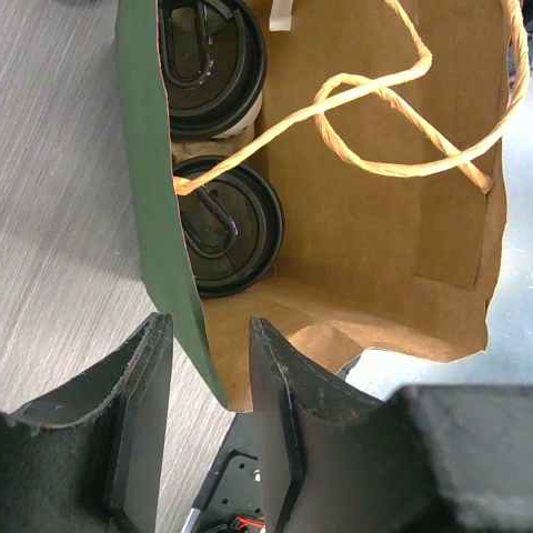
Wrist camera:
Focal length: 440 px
Does the twine handle at (364,86) lie on the left-hand or right-hand side of the gripper?
Answer: right
Would moving the gripper 5 centimeters in its pointing direction leave it still before the twine handle at (364,86)?
Answer: no
